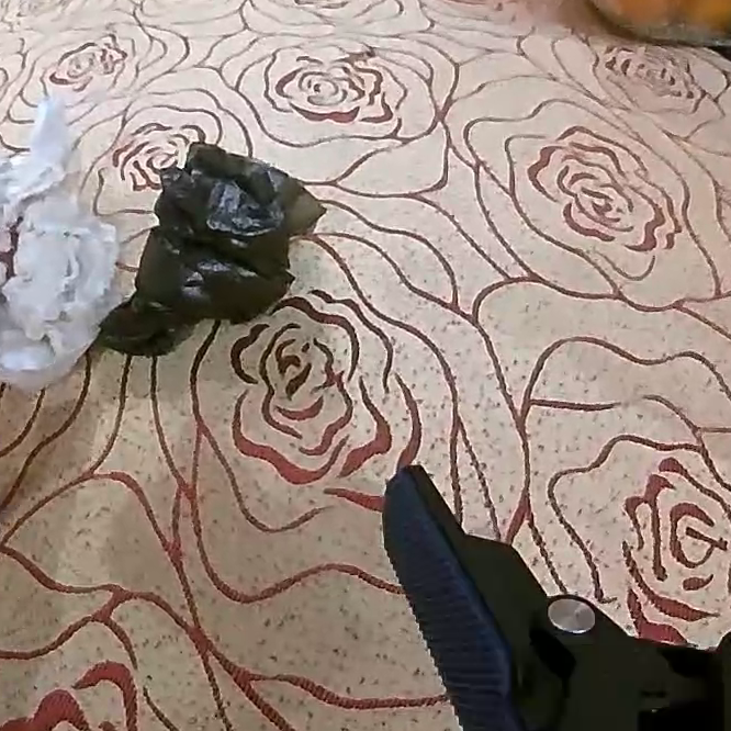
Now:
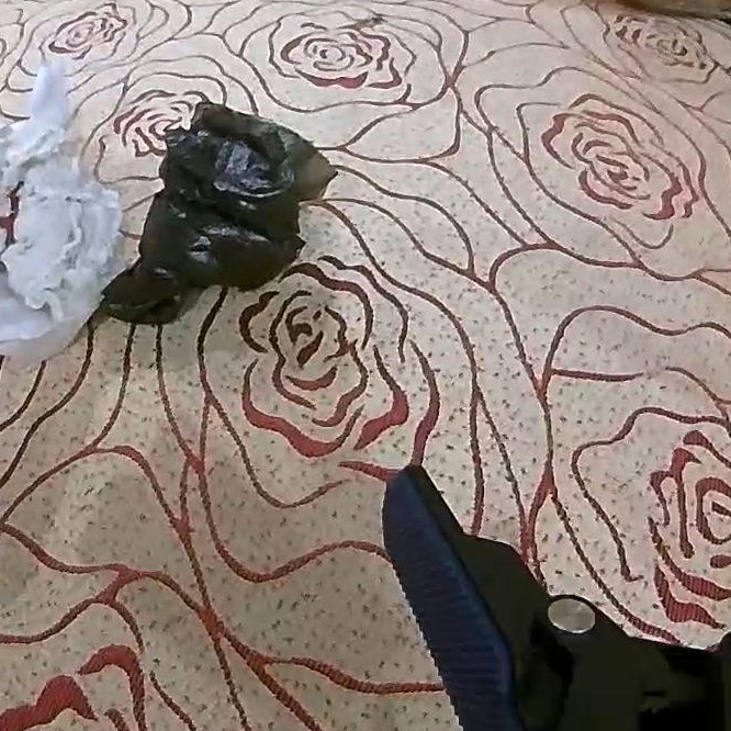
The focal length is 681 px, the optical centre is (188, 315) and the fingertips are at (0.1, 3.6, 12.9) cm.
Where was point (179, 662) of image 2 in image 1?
[171, 678]
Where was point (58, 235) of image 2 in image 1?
[57, 269]
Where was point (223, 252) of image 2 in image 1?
[215, 287]
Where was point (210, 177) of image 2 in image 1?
[202, 215]
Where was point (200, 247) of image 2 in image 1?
[193, 283]
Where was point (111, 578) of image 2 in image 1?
[106, 598]
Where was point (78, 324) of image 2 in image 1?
[76, 355]
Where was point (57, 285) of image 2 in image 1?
[56, 318]
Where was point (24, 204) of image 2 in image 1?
[24, 239]
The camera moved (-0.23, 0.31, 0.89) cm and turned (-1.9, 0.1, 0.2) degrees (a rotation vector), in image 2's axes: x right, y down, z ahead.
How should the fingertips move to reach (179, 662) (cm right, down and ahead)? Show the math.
Same point in image 1: (171, 678)
Lens distortion: too large to triangulate
Depth by eye ≈ 14.1 cm
Right of the camera ≈ -0.2 cm
Down from the camera ≈ 7.9 cm
Offset = (right, down, depth) - fingertips = (-0.2, 7.9, 14.1) - (0.1, 3.6, 12.9) = (-0.3, 4.3, 1.2) cm
Between the fingers? no
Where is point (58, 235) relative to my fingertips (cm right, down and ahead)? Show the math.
Same point in image 1: (57, 269)
Lens distortion: too large to triangulate
Depth by eye ≈ 21.0 cm
Right of the camera = (x - centre x) × depth / focal length = (58 - 188) × 21.0 / 681 = -4.0 cm
Down from the camera = (y - centre y) × depth / focal length = (235 - 315) × 21.0 / 681 = -2.5 cm
Offset = (right, down, depth) - fingertips = (-4.0, -2.5, 21.0) - (0.1, 3.6, 12.9) = (-4.1, -6.1, 8.1) cm
Between the fingers? no
